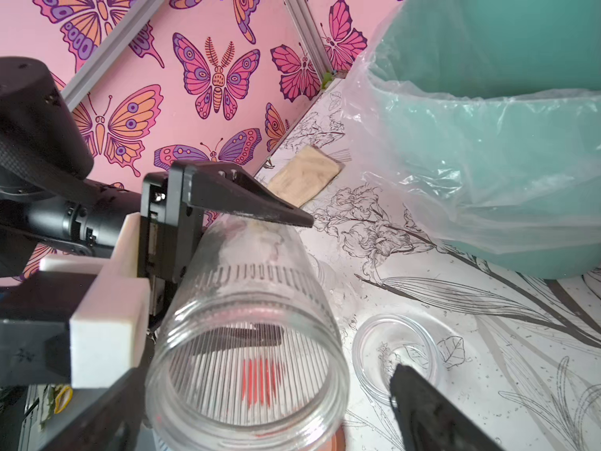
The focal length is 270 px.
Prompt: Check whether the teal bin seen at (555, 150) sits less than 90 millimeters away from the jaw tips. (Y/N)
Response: N.

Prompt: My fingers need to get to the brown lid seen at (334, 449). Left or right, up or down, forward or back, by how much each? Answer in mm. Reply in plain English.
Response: About 79 millimeters to the right, 278 millimeters down and 118 millimeters forward.

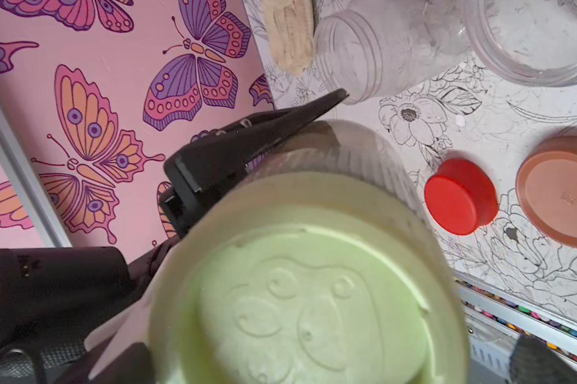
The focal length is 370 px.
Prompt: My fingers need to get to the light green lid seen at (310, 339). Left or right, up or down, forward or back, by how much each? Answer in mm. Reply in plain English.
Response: About 6 millimeters to the left, 11 millimeters up and 2 millimeters back.

